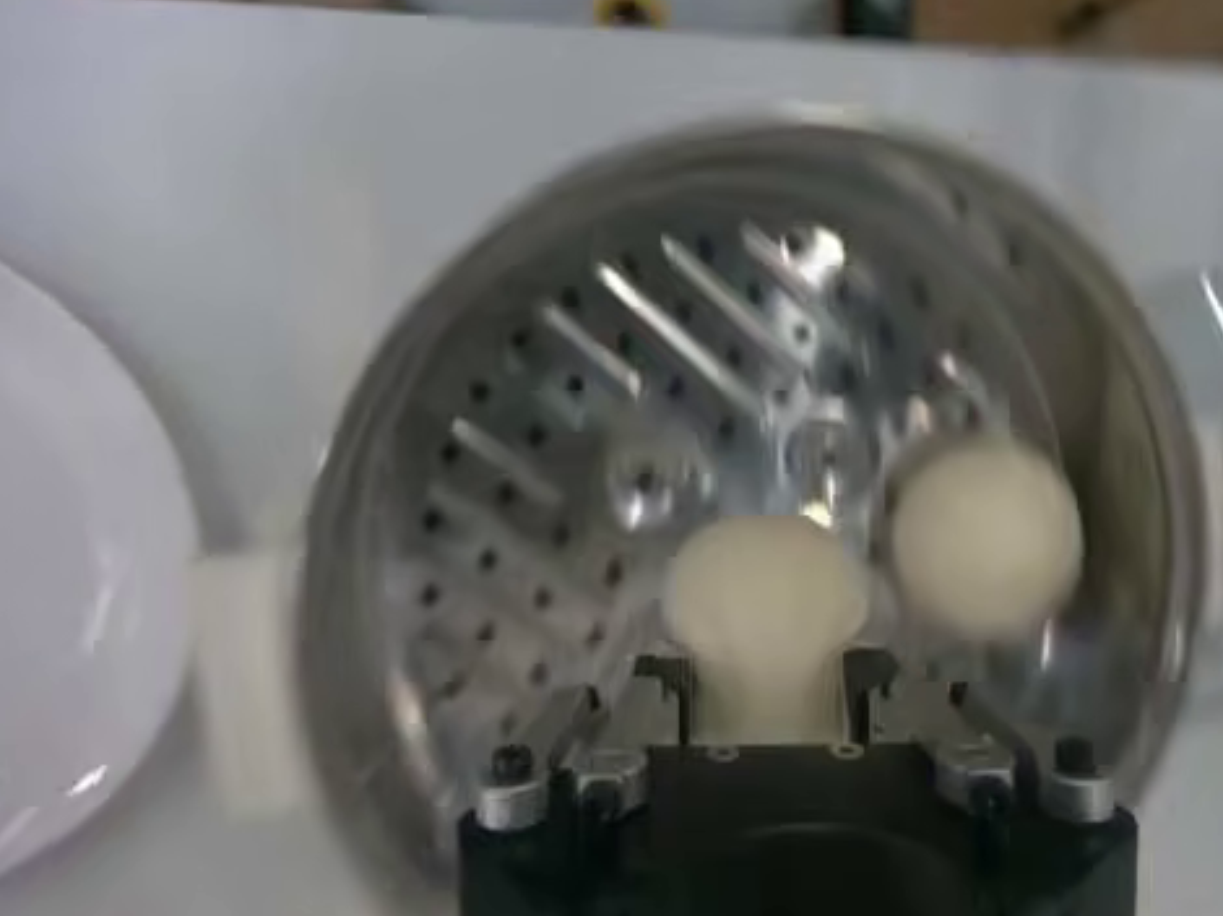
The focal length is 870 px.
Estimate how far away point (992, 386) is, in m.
0.343
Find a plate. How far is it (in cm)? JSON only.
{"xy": [37, 508], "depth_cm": 38.3}
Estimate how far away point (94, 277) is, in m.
0.388
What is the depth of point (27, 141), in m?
0.376
